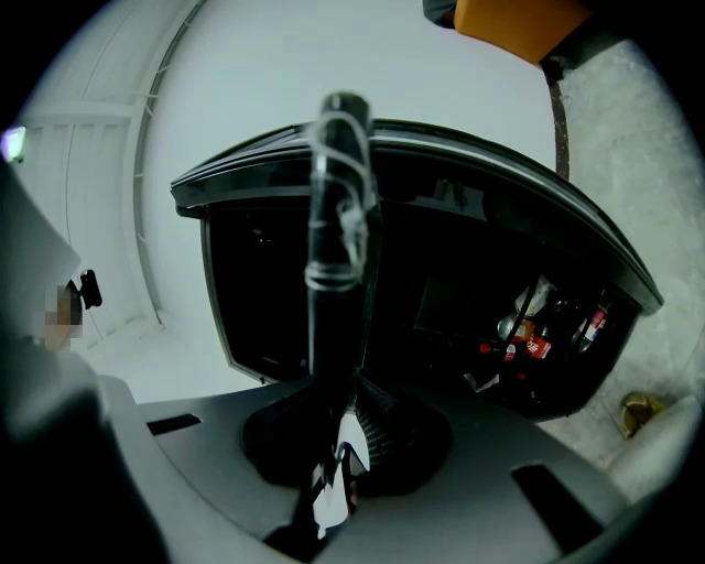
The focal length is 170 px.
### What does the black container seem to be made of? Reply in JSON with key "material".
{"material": "plastic"}

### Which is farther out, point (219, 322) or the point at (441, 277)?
point at (441, 277)

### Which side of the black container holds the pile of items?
The right side

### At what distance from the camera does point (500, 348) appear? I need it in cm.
34

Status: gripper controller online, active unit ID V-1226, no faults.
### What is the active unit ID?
V-1226

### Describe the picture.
A fisheye view looks down past a dark central rod at a black, two-part open container with bottles and other items in its right side, in a pale room.

